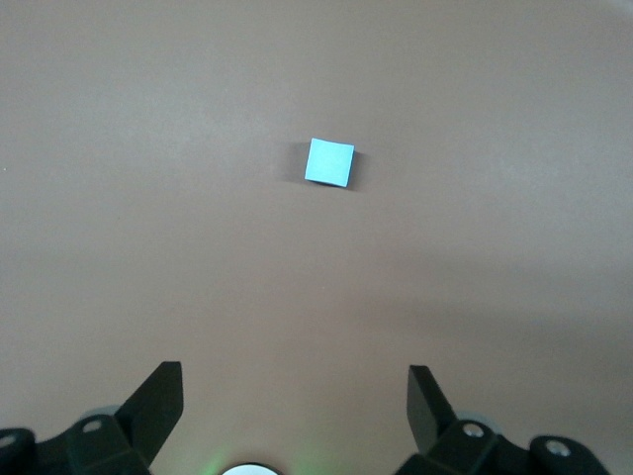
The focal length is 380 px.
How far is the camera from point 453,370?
0.65m

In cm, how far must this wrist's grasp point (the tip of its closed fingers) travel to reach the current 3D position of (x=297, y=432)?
57.8

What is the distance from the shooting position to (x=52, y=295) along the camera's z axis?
2.114ft

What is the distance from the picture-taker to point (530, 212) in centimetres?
61.5

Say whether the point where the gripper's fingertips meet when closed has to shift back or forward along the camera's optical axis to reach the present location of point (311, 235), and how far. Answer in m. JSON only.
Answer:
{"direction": "forward", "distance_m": 0.461}

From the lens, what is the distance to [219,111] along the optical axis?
1.968 ft

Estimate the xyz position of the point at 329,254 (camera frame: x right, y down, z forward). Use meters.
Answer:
(0.017, 0.021, 0.629)

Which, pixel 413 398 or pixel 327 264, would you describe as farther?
pixel 327 264

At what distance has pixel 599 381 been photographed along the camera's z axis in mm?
653

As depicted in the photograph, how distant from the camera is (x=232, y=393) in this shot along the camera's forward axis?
2.178 feet

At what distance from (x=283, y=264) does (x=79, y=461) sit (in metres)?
0.54

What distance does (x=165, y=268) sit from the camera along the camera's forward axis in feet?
2.08

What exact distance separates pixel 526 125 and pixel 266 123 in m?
0.41

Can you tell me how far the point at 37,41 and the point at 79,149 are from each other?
17.2 centimetres

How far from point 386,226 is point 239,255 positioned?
0.24 m

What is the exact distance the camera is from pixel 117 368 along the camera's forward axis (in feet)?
2.17

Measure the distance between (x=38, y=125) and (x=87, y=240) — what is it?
197mm

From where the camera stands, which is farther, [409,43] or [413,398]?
[409,43]

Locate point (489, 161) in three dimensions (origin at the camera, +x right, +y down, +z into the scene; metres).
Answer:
(0.269, -0.127, 0.605)

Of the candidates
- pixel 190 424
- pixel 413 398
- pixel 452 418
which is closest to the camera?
pixel 452 418

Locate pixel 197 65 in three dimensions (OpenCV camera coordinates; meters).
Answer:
(-0.190, -0.273, 0.591)

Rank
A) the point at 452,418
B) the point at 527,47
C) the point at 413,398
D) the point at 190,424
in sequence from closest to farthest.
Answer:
the point at 452,418
the point at 413,398
the point at 527,47
the point at 190,424

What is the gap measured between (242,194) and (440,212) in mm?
320

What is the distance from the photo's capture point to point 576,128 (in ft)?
1.96

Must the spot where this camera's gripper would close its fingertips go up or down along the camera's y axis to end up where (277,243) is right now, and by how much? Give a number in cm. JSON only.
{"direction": "up", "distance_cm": 5.9}

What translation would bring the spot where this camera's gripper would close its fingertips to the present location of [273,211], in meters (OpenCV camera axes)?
(-0.064, -0.111, 0.456)

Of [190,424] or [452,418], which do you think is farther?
[190,424]
